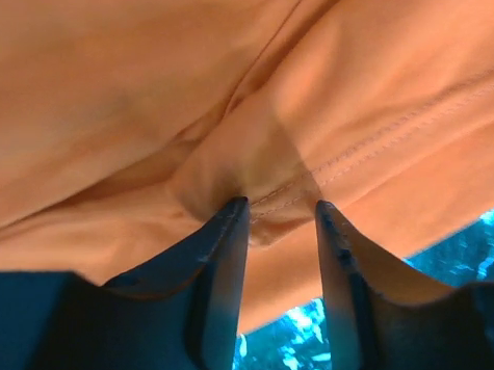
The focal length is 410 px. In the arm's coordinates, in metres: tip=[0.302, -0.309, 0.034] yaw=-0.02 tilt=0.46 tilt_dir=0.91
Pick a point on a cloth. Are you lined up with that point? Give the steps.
Cloth: pixel (404, 63)
Going straight down, the gripper lands at: (279, 205)
Gap right in the image: about 0.039 m
Gap up in the image: about 0.053 m
Image right, in the arm's axes = (cos(yaw), sin(yaw)) = (cos(-0.02), sin(-0.02)) = (1.000, -0.020)
Image up, in the arm's axes = (-sin(yaw), cos(yaw)) = (0.020, 1.000)
Move = gap right * image right + gap up * image up = 0.039 * (1.000, -0.020) + 0.053 * (0.020, 1.000) = (0.040, 0.052) m
Target = tip + move = (0.302, -0.309) + (0.040, 0.052) = (0.342, -0.257) m
Distance to move = sqrt(0.040^2 + 0.052^2) = 0.066 m
Lined up (within 0.02 m)? 0.066 >= 0.02, so no
